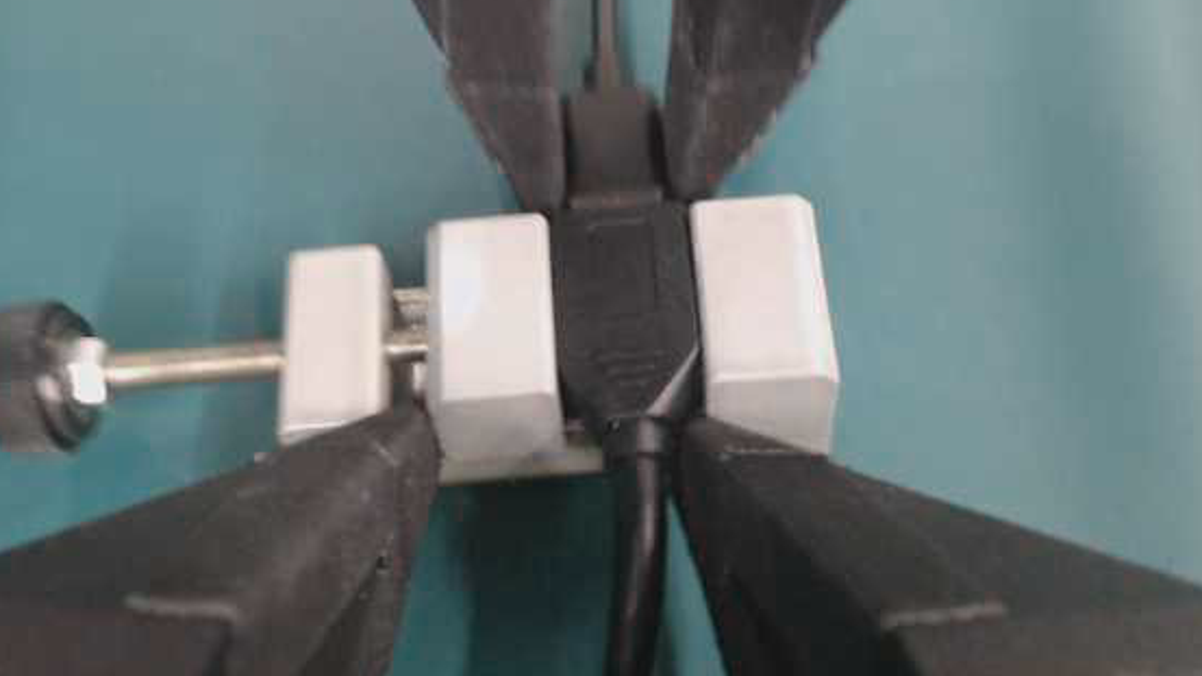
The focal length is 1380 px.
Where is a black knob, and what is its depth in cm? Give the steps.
Location: (33, 414)
Edge pixels: (36, 303), (36, 451)
Size in pixels = 451 - 303 = 148 px
Real size ~ 1.8 cm
Distance from the camera = focal length * real size / size in pixels = 1380 * 1.8 / 148 = 16.8 cm
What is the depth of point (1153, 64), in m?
0.20
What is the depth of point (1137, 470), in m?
0.17
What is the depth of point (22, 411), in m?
0.17
